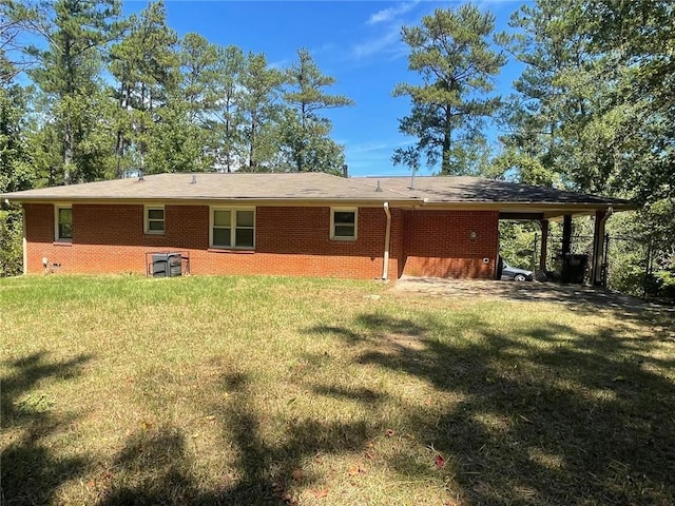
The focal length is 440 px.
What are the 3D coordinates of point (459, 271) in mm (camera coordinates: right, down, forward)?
(3506, 531, 12664)

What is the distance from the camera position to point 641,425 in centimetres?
335

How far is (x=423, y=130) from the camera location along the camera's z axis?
94.3 ft

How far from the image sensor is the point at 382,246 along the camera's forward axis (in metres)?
11.8

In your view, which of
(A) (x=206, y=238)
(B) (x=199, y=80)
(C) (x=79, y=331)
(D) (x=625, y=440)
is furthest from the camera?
(B) (x=199, y=80)

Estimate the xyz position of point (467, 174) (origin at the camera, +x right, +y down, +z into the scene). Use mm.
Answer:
(8354, -5039, 28219)

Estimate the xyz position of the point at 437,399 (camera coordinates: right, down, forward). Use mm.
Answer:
(841, 1233, 3715)

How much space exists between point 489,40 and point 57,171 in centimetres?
2722

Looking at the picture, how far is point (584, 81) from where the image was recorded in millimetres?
17172

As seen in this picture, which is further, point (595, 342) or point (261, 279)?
point (261, 279)

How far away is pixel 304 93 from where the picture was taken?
30.5 metres

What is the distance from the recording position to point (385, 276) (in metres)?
11.6

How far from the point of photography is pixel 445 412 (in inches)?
136

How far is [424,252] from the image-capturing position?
12812 millimetres

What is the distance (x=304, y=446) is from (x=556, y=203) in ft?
33.4

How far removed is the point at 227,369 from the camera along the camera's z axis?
428cm

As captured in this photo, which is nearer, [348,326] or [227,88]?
[348,326]

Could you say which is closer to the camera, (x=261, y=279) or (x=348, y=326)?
(x=348, y=326)

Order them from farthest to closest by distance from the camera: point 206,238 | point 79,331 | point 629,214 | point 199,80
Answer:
point 199,80 → point 629,214 → point 206,238 → point 79,331

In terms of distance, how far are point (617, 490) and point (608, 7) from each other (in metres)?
10.4

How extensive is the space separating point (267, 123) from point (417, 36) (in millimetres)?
11884

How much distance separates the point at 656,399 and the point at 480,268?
29.1 ft

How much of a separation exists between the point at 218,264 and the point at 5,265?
32.3ft
